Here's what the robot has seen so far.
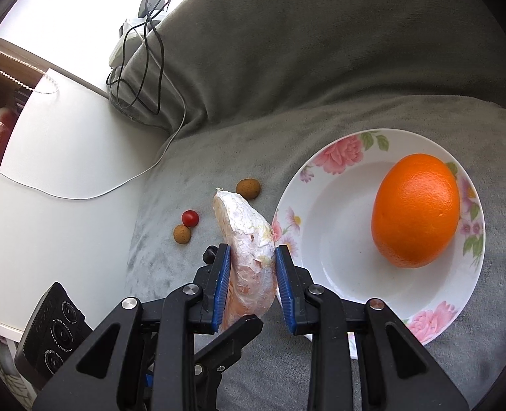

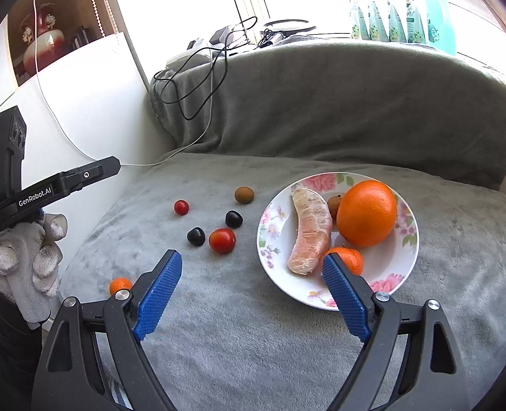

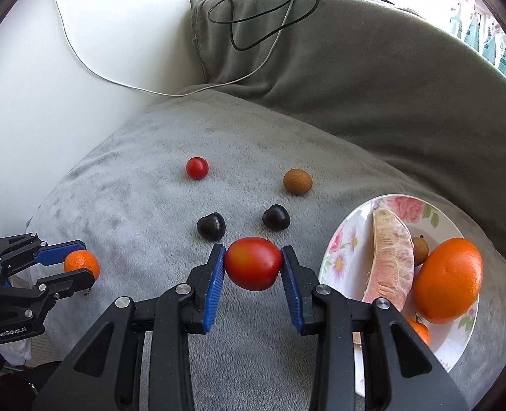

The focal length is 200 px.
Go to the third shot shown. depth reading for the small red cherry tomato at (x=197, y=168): 8.4 inches
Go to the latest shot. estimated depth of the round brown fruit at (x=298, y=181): 7.4 inches
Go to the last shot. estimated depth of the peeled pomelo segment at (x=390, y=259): 5.0 inches
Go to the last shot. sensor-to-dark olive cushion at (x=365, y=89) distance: 7.9 inches
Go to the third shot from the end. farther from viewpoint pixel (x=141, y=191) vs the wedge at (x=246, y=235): pixel (x=141, y=191)
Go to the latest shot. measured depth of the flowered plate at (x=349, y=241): 5.6 inches
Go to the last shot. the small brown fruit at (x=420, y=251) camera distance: 4.9 inches
